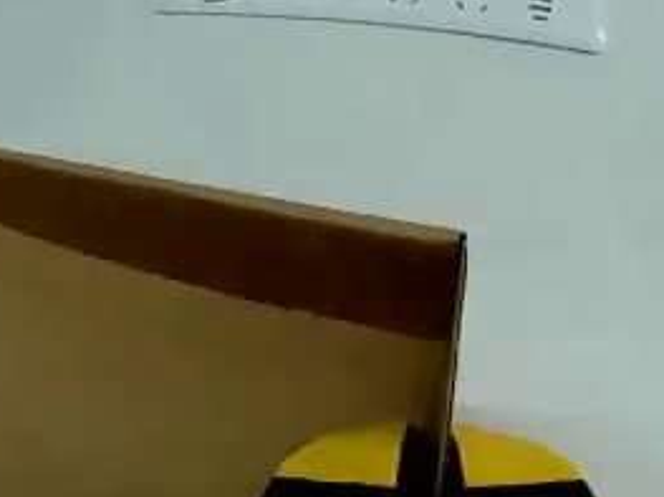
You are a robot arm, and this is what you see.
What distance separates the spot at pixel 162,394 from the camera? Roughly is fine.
Roughly 15 cm.
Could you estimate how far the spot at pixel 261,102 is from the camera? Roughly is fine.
Roughly 29 cm.
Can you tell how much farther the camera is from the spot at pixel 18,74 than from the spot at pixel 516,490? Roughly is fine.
Roughly 26 cm.
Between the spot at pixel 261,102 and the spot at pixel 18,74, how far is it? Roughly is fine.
Roughly 22 cm.
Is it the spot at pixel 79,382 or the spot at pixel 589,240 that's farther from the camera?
The spot at pixel 589,240.
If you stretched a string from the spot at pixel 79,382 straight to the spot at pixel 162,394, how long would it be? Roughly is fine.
Roughly 3 cm.
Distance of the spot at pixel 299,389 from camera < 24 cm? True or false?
True.
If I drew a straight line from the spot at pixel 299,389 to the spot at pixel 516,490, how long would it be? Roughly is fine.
Roughly 8 cm.
